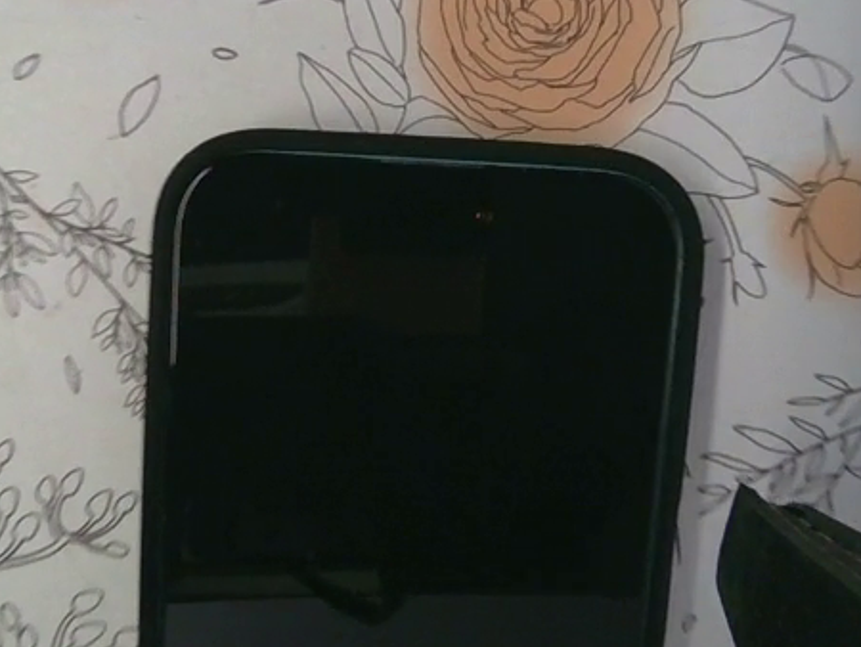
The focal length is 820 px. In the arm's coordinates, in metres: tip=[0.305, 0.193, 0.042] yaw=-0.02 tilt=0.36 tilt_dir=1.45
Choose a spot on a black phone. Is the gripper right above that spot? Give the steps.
Black phone: at (429, 293)
Spot straight below the gripper: (358, 476)
Gap right in the picture ≈ 0.010 m
Gap up in the picture ≈ 0.027 m
Picture right, in the arm's axes = (cos(yaw), sin(yaw)) = (cos(-0.02), sin(-0.02)) = (1.000, -0.020)
Picture up, in the arm's axes = (-sin(yaw), cos(yaw)) = (0.020, 1.000)
Move = gap right × picture right + gap up × picture up = 0.010 × (1.000, -0.020) + 0.027 × (0.020, 1.000) = (0.011, 0.027) m
New position = tip + move = (0.305, 0.193) + (0.011, 0.027) = (0.316, 0.220) m
Distance to move = √(0.011² + 0.027²) = 0.029 m
Lined up (within 0.02 m)? 0.029 ≥ 0.02, so no
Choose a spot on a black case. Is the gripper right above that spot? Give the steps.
Black case: at (362, 146)
Spot straight below the gripper: (358, 476)
Gap right in the picture ≈ 0.001 m
Gap up in the picture ≈ 0.049 m
Picture right, in the arm's axes = (cos(yaw), sin(yaw)) = (cos(-0.02), sin(-0.02)) = (1.000, -0.020)
Picture up, in the arm's axes = (-sin(yaw), cos(yaw)) = (0.020, 1.000)
Move = gap right × picture right + gap up × picture up = 0.001 × (1.000, -0.020) + 0.049 × (0.020, 1.000) = (0.002, 0.049) m
New position = tip + move = (0.305, 0.193) + (0.002, 0.049) = (0.307, 0.242) m
Distance to move = √(0.002² + 0.049²) = 0.049 m
Lined up (within 0.02 m)? 0.049 ≥ 0.02, so no
